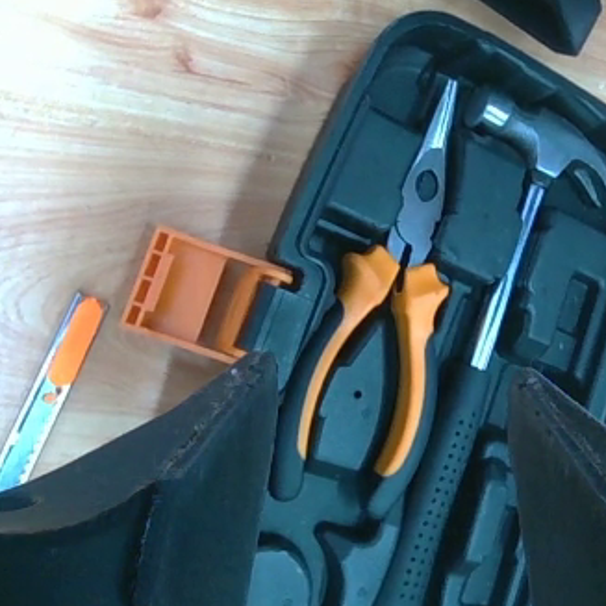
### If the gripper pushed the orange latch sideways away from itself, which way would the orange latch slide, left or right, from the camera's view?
left

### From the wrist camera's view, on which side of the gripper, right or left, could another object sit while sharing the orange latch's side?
left

